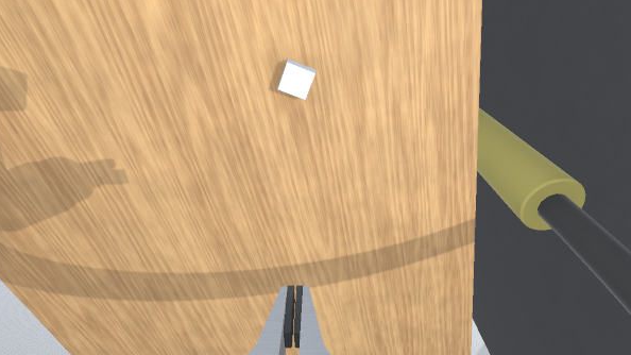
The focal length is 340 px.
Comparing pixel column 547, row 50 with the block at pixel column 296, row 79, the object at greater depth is pixel column 547, row 50.
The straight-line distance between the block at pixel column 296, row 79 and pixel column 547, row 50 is 64.1cm.
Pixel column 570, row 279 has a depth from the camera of 80.5cm.
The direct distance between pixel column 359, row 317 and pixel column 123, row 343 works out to 44.6cm.
